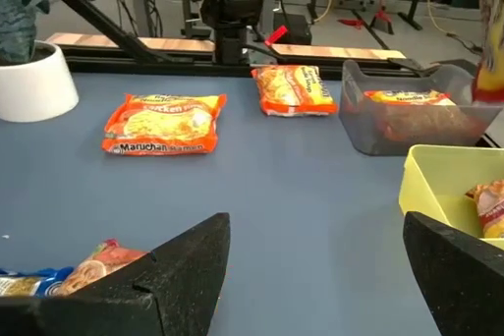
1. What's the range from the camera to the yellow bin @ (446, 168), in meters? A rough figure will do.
0.35
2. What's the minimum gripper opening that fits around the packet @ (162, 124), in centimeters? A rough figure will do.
13
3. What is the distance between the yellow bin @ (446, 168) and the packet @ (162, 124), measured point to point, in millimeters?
324
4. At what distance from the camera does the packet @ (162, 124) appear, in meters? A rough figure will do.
0.38
